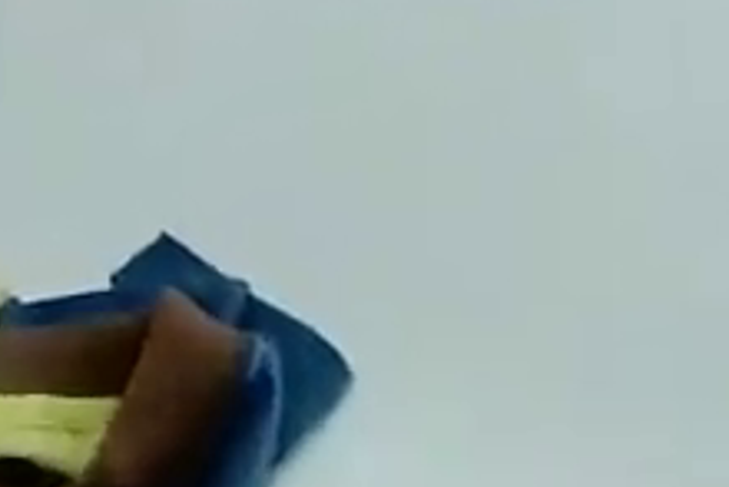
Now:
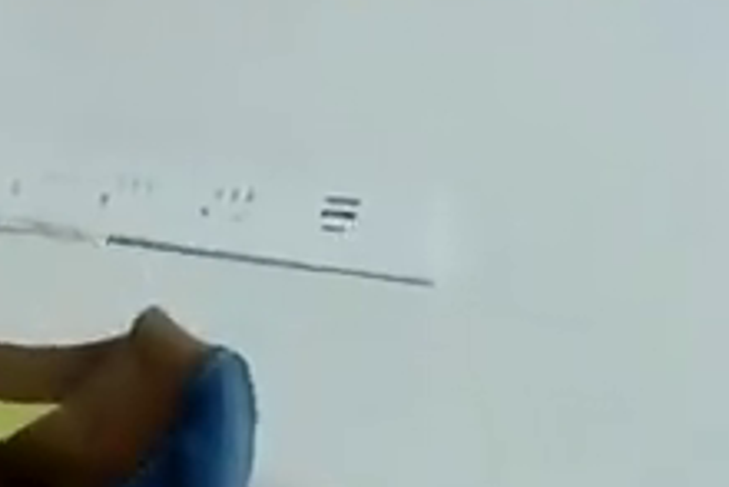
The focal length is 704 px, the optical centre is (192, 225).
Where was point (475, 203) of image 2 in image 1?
out of view
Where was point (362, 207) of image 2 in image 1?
out of view
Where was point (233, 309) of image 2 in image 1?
out of view
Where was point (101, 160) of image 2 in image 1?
out of view
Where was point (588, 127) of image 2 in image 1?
out of view
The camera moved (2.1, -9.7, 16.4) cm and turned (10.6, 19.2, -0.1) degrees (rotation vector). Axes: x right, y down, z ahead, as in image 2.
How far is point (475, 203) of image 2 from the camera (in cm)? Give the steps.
Same point in image 1: out of view, so can't triangulate
Depth ≈ 26.3 cm
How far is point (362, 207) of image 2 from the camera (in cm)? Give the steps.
Same point in image 1: out of view, so can't triangulate
Depth ≈ 26.8 cm
